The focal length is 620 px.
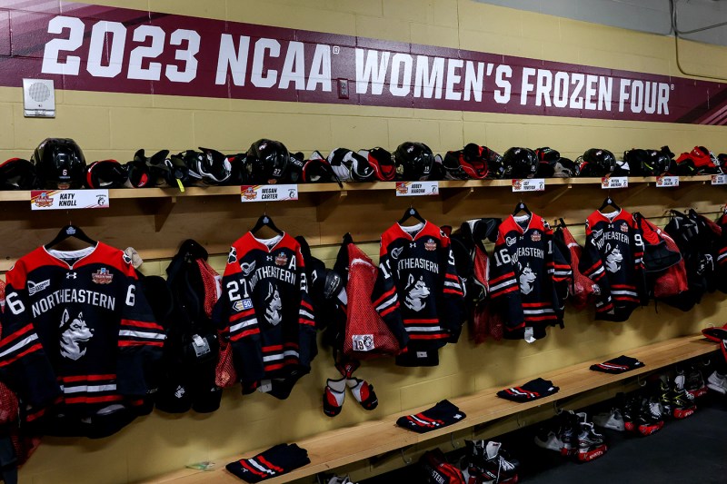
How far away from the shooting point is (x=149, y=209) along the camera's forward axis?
8.45ft

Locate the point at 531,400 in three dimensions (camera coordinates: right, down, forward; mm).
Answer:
(887, 837, 3289)

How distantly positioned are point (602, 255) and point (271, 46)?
7.60 ft

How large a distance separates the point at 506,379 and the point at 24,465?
8.22 ft

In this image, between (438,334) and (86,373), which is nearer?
(86,373)

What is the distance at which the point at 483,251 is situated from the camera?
11.0ft

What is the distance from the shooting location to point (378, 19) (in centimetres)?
316

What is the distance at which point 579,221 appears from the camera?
3.97 m

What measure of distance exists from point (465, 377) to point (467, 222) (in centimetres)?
88

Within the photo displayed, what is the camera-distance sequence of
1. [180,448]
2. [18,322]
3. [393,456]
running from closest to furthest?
[18,322], [180,448], [393,456]

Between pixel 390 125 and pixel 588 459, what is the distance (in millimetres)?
2115

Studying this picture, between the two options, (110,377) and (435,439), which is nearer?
(110,377)

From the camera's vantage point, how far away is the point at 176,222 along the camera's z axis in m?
2.63

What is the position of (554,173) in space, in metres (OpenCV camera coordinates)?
(1.08, -0.39, 3.52)

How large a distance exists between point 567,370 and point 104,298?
2.78 metres

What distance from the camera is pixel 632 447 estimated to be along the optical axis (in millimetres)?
3605

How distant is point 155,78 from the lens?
2600mm

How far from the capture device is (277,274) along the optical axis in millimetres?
2658

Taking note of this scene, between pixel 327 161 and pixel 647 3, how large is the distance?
2992 millimetres

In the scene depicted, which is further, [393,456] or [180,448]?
[393,456]

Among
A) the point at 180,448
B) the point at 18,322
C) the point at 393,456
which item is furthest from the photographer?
the point at 393,456

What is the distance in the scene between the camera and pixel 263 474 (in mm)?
2469

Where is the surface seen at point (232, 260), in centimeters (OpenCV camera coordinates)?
(-54, 7, 256)
